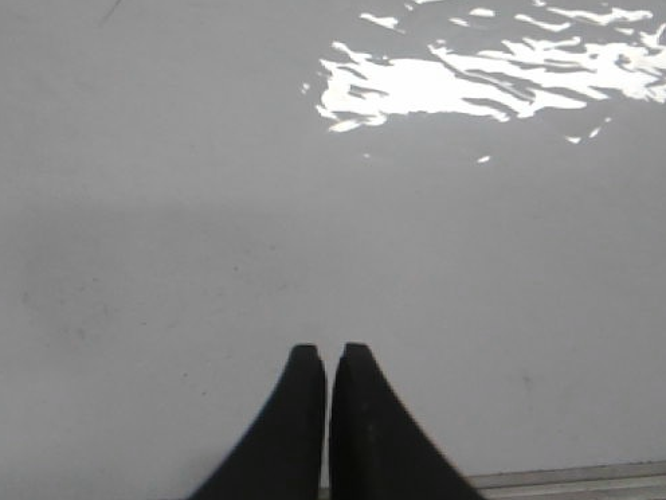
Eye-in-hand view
Could you estimate how far the spot at pixel (402, 475) is from the camera? A rough figure will do. 0.08 metres.
Could you estimate how far the spot at pixel (502, 329) is from the camera? A rough figure will do. 0.17 metres.
Could you estimate how far the spot at pixel (407, 399) is from the camera? A rough figure will do. 0.17 metres.
Could you estimate how far the spot at pixel (38, 407) is from the camera? A rough figure will do. 0.17 metres.
Could you estimate how far the spot at pixel (482, 352) is from the camera? A rough figure will do. 0.17 metres.
Could you estimate how far the spot at pixel (326, 184) is from the camera? A rough figure will do. 0.18 metres.
How far off is the spot at pixel (482, 352) from the spot at pixel (402, 475)? A rough figure will do. 0.10 metres.
camera to the spot at pixel (91, 65) distance pls
A rough figure will do. 0.19 metres.
